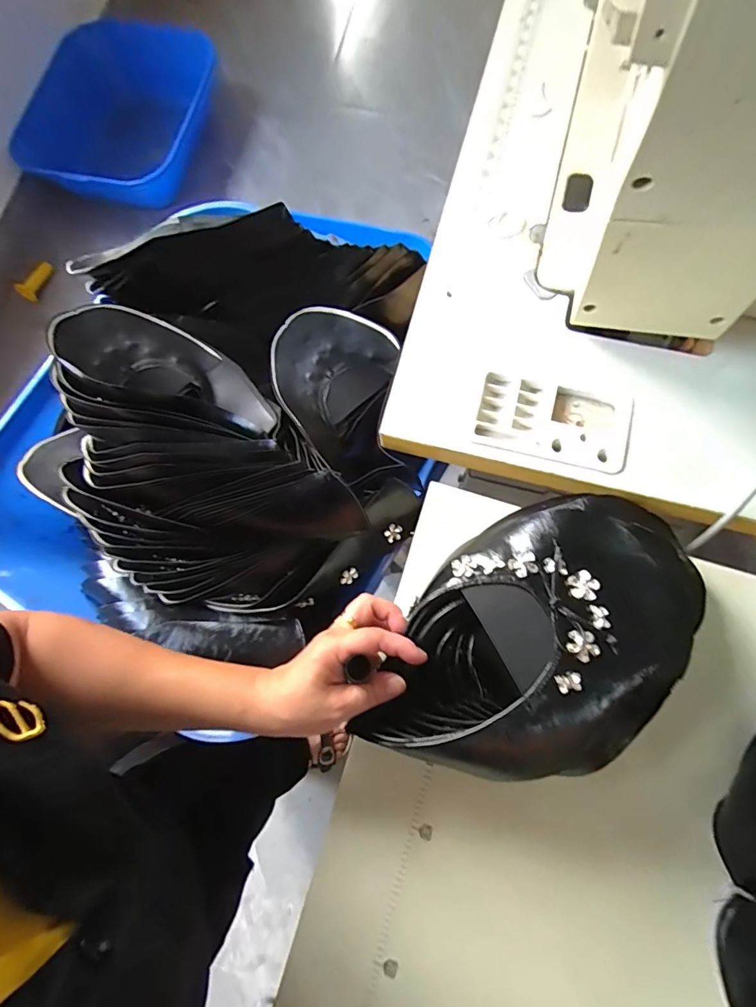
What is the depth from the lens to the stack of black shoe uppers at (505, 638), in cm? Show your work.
Edge pixels: (623, 499), (478, 772)
Actual span across the view ≈ 22.6 cm
Apparent span = √((623 − 478)² + (772 − 499)²) = 309 px
Focal length ≈ 460 px
Depth = focal length × actual span / apparent span = 460 × 22.6 / 309 = 33.6 cm
